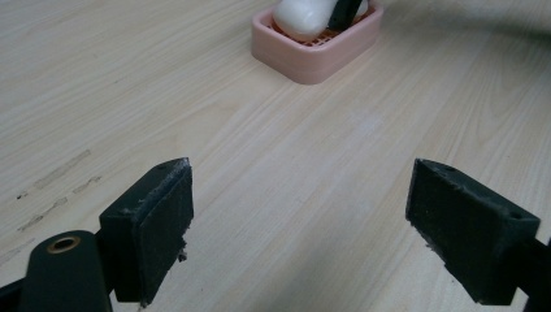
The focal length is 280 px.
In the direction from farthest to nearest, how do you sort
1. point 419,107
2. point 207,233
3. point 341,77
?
1. point 341,77
2. point 419,107
3. point 207,233

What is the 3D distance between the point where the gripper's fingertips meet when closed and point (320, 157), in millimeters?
102

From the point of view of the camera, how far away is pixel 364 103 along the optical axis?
0.813 feet

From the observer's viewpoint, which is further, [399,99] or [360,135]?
[399,99]

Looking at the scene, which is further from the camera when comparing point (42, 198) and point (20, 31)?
point (20, 31)

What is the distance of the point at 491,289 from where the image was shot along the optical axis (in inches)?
2.70

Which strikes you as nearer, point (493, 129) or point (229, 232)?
point (229, 232)

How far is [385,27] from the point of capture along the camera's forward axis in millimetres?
322

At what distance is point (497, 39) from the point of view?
1.026 ft

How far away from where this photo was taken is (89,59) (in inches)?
10.89

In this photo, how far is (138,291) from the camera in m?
0.069

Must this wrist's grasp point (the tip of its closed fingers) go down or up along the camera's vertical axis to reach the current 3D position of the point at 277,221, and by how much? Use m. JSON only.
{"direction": "down", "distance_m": 0.035}

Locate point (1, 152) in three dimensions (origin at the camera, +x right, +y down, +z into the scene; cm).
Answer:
(-20.3, -0.3, 20.8)

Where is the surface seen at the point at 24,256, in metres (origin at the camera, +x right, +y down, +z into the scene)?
(-0.149, 0.059, 0.165)

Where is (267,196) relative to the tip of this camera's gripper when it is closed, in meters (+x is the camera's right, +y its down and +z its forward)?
(-0.015, 0.020, 0.079)

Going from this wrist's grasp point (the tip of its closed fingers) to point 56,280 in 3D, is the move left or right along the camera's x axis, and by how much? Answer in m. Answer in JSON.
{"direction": "left", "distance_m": 0.051}

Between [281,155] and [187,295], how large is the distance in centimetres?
11.0

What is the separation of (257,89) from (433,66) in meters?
0.178

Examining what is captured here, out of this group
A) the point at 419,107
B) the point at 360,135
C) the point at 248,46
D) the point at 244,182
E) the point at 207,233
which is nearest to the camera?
the point at 207,233

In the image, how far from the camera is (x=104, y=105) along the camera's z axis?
0.239m

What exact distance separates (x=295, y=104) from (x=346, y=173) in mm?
78

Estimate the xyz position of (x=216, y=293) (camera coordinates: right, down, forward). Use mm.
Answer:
(-33, 76, 157)

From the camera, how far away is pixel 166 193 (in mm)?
78

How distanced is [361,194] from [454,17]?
28.9cm

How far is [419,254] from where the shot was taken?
172mm

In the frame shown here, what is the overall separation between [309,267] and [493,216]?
0.383ft

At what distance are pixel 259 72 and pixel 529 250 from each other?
9.51 inches
